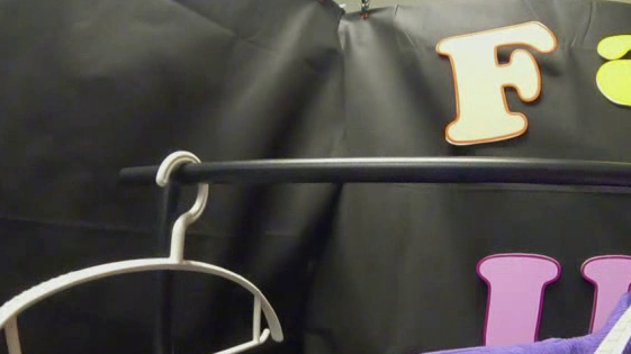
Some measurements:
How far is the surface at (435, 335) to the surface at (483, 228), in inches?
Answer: roughly 9.2 inches
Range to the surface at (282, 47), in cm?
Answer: roughly 67.2 centimetres
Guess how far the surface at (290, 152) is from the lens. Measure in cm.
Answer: roughly 63.7 centimetres
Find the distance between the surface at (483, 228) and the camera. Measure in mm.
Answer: roughly 578 millimetres
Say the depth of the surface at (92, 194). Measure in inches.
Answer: roughly 13.3 inches
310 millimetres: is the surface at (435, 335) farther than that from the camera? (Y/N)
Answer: Y
